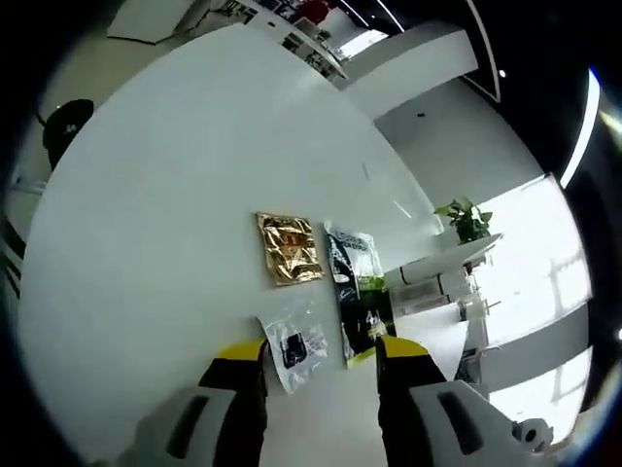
The camera depth at the black-and-green sachet @ (x=361, y=298) is 8 inches.
Looking through the camera, pixel (x=342, y=245) is about 9 inches away.
The distance between the camera and the gold foil sachet @ (x=289, y=248) comes out to 7 inches.
